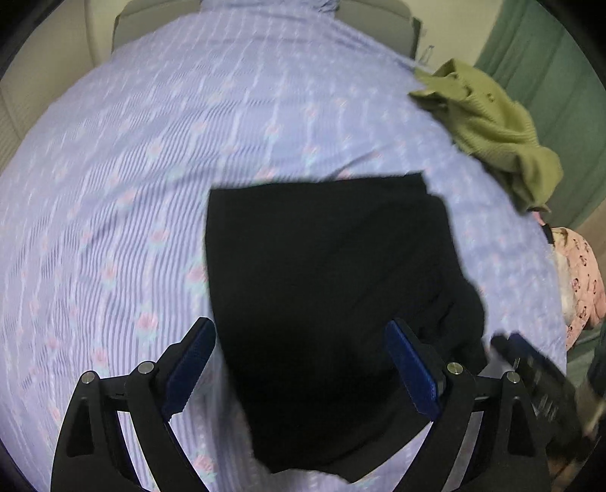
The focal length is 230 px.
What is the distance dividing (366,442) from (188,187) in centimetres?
30.3

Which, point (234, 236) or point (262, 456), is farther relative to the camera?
point (234, 236)

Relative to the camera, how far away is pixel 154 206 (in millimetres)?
213

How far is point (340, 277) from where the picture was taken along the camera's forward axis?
8.16 inches

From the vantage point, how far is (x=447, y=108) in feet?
1.35

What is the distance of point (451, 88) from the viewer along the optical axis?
349mm

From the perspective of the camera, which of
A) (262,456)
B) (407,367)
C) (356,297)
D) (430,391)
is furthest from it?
(356,297)

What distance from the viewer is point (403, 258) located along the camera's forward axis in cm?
22.6

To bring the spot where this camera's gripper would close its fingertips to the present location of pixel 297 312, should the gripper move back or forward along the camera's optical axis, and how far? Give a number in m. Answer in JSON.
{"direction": "forward", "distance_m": 0.059}

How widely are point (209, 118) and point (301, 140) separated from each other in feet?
0.46

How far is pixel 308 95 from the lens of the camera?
334mm

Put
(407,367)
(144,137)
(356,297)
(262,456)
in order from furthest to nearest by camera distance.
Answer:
(144,137) > (356,297) > (262,456) > (407,367)

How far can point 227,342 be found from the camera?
170 mm

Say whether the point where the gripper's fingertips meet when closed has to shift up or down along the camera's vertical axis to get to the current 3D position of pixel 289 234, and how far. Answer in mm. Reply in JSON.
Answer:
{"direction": "up", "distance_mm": 57}

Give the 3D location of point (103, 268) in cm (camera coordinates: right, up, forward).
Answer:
(-20.4, -1.0, 17.9)

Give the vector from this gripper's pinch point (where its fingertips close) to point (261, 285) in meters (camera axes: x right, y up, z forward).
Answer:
(-0.033, 0.012, 0.064)

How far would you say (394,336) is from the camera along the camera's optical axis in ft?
0.33

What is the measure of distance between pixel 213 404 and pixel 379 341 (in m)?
0.15

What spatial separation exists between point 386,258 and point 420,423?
6.73 inches

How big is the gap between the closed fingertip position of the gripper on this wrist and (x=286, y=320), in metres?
0.06

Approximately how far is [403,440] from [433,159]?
0.41 m

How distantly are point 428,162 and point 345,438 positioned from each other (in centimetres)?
40.0

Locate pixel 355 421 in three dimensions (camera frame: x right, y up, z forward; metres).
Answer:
(0.045, -0.134, 0.155)

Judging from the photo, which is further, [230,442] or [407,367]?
[230,442]

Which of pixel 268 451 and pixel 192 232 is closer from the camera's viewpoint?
pixel 268 451

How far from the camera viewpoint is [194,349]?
8.5cm

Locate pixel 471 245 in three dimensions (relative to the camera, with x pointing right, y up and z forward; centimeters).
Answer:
(24.7, 2.0, 27.0)
